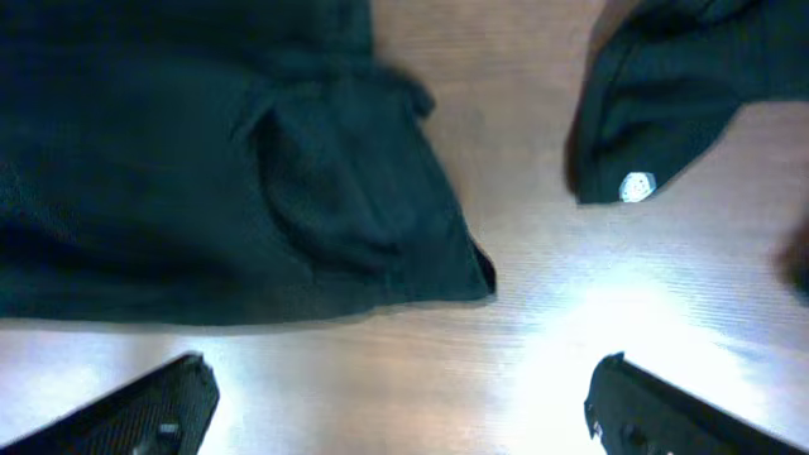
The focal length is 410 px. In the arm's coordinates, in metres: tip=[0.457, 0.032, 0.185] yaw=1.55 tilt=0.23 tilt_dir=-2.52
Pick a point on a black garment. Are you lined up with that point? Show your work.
Black garment: pixel (225, 194)
Where the gripper would land: (441, 212)
Offset right in the picture: about -0.157 m
Offset up in the picture: about 0.008 m
Picture right, in the arm's axes = (cos(yaw), sin(yaw)) = (cos(1.55), sin(1.55)) = (0.021, 1.000)
Picture up, in the arm's axes = (-sin(yaw), cos(yaw)) = (-1.000, 0.021)
Move = offset right * picture right + offset up * picture up = -0.157 * (0.021, 1.000) + 0.008 * (-1.000, 0.021) = (-0.011, -0.157) m
New position = tip + move = (0.457, 0.032) + (-0.011, -0.157) = (0.446, -0.125) m
Distance to move = sqrt((-0.011)^2 + (-0.157)^2) = 0.157 m
Lined up (within 0.02 m)? 0.157 >= 0.02, so no
